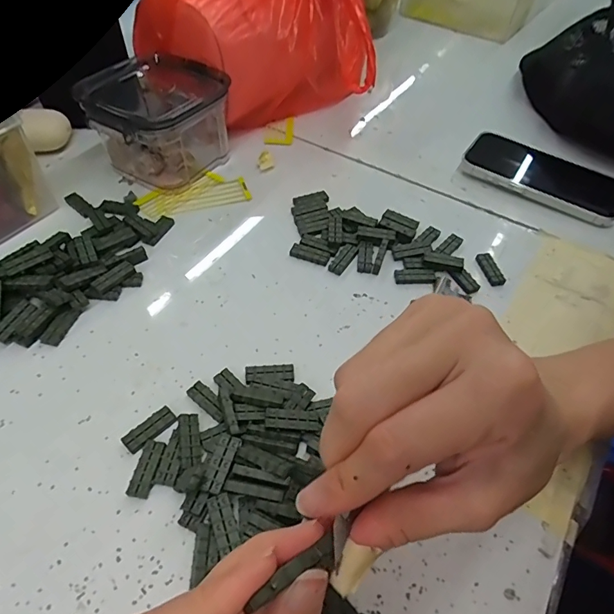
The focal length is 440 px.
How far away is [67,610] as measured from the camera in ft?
0.678

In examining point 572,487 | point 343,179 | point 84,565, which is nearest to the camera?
point 84,565

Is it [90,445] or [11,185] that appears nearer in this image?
[90,445]

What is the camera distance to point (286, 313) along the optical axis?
0.329m

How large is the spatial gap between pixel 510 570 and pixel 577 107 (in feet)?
1.547

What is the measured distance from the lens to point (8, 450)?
25.7 centimetres

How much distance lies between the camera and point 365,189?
16.95 inches

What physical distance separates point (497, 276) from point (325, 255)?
141 mm

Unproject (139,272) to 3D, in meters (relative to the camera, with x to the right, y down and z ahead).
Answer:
(-0.131, -0.026, 0.346)

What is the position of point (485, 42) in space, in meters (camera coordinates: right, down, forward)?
(0.267, -0.395, 0.679)

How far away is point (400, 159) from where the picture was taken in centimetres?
47.0

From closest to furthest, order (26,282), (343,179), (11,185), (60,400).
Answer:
(60,400) → (26,282) → (11,185) → (343,179)

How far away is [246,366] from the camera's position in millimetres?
293

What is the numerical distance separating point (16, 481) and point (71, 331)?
10.6cm

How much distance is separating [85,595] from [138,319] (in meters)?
0.173

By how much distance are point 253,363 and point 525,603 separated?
0.667ft

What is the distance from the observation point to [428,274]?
13.90 inches

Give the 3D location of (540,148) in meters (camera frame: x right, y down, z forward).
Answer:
(0.249, -0.168, 0.475)

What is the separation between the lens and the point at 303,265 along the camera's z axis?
1.190 ft

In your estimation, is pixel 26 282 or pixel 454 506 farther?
pixel 26 282

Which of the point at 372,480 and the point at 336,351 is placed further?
the point at 336,351

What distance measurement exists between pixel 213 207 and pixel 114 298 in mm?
127

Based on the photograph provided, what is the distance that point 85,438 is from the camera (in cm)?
26.2
